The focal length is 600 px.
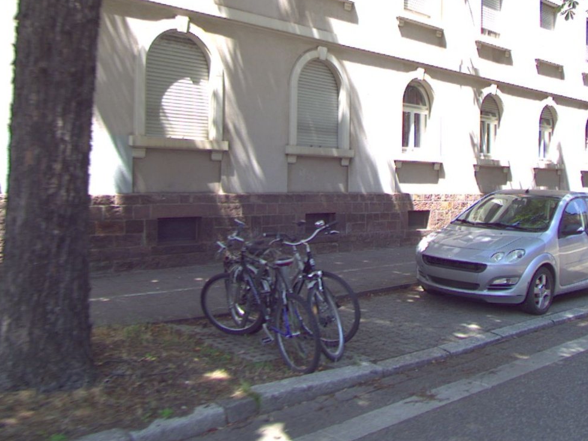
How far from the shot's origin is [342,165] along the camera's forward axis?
1183cm

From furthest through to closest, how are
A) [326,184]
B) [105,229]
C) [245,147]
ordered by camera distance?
[326,184], [245,147], [105,229]

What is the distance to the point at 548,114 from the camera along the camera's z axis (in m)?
17.5

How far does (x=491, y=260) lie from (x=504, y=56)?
403 inches

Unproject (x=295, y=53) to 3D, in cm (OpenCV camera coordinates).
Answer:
(3, -297, 1085)

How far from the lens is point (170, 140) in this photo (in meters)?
9.21

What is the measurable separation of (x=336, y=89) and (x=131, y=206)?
4.94m

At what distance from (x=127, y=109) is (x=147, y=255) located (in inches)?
84.4

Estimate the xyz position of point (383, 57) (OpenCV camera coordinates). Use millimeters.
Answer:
(1881, -3316, 12422)

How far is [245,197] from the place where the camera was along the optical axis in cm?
1024

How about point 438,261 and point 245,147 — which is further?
point 245,147

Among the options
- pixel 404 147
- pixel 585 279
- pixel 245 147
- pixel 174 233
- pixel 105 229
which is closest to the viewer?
pixel 585 279

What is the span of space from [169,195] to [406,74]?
6305 mm

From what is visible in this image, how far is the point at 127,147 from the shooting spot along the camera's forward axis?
882 centimetres

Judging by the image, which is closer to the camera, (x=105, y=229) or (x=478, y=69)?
(x=105, y=229)

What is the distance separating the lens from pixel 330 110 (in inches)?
459

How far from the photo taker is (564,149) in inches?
703

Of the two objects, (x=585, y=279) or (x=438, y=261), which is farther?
(x=585, y=279)

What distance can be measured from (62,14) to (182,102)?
589 cm

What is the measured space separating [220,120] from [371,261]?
3537mm

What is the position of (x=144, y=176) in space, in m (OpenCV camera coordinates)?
(-2.29, -0.65, 9.08)

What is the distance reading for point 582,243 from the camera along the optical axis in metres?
7.85

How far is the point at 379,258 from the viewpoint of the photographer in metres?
11.0
